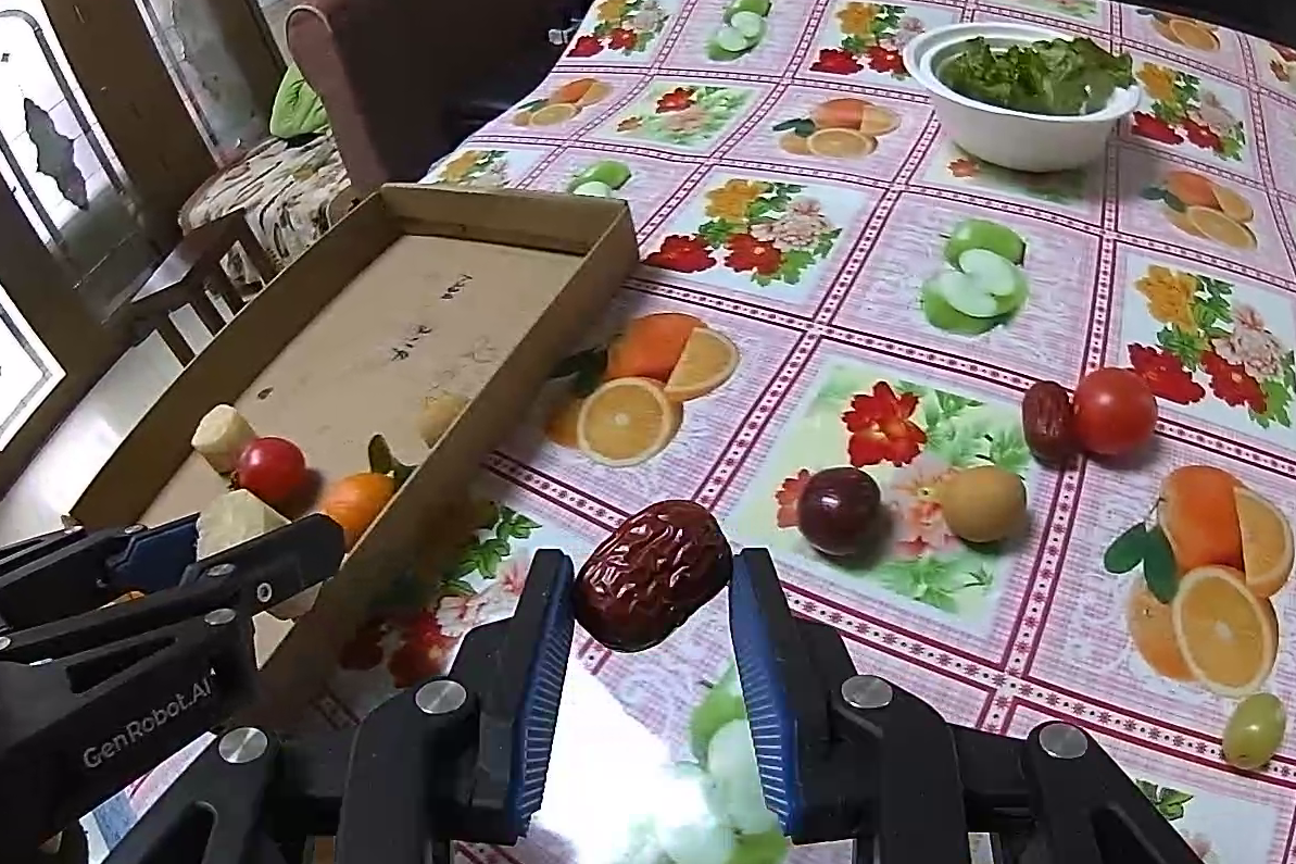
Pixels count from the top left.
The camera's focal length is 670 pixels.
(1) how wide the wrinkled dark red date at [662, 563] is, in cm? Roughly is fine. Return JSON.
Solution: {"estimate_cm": 2}
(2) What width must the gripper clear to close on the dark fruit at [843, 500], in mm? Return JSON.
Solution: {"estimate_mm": 27}
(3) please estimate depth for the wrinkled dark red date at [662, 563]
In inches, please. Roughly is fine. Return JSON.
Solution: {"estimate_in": 4}
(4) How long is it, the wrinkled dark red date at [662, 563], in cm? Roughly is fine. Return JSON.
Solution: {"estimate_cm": 3}
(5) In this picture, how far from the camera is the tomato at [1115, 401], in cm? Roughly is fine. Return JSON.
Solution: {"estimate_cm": 19}
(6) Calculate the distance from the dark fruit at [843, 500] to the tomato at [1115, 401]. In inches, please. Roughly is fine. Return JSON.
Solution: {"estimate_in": 4}
